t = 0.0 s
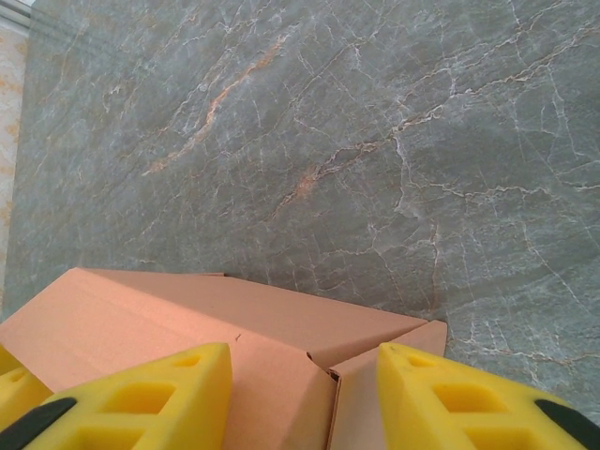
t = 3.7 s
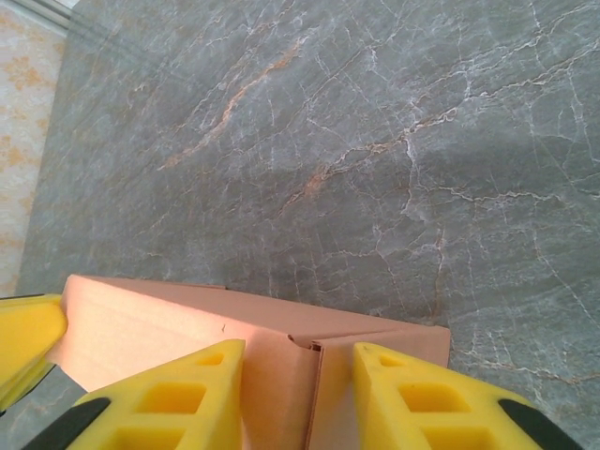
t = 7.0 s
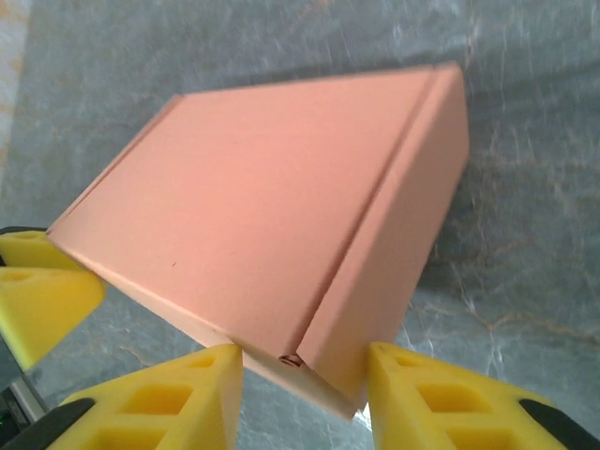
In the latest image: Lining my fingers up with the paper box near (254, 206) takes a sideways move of 0.6 inches to the left.
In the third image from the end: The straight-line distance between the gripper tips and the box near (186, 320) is 1.8 inches.
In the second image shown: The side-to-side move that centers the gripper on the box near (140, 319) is 2.3 inches to the left.
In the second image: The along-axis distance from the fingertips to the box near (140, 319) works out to 1.4 inches.
